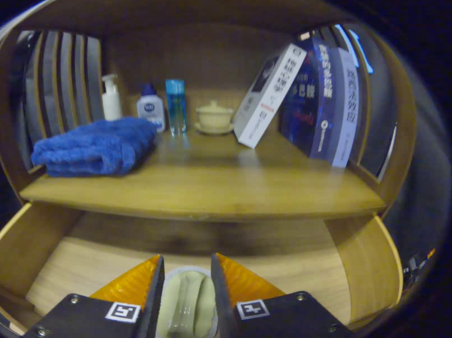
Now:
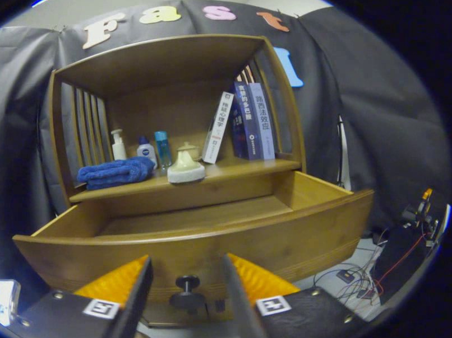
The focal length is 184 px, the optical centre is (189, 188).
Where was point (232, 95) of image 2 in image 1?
[304, 53]
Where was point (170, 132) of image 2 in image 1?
[190, 82]
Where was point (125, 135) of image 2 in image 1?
[123, 81]
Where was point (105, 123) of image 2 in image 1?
[98, 66]
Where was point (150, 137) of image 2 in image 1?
[158, 86]
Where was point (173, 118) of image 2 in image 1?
[199, 65]
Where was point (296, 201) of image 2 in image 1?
[347, 251]
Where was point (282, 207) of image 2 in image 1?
[326, 247]
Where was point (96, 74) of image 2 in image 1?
[84, 7]
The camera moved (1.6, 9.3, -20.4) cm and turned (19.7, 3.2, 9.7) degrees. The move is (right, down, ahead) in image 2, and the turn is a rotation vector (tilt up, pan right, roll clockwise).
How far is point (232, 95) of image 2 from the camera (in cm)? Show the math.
Match in image 1: (304, 53)
Lens distortion: too large to triangulate
Depth ~ 47.0 cm
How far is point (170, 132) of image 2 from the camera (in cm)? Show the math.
Match in image 1: (190, 82)
Lens distortion: too large to triangulate
Depth ~ 66.5 cm
